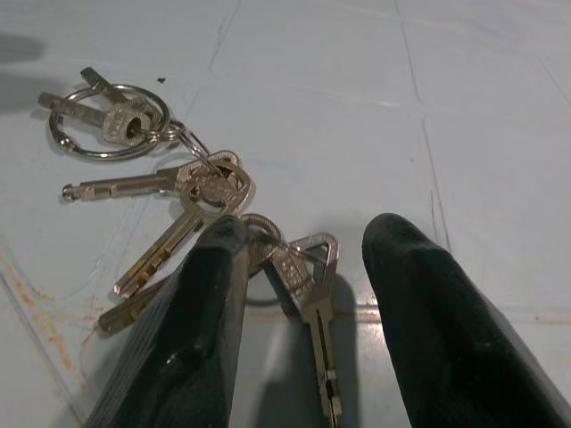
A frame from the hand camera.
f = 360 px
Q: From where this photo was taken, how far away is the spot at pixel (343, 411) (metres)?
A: 0.090
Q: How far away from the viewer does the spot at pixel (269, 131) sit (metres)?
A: 0.150
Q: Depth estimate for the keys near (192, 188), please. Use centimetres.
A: 12.2
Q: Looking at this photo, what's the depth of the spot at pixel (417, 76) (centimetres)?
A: 20.3
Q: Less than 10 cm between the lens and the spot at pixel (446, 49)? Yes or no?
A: no
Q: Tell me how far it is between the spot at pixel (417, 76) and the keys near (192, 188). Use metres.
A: 0.149
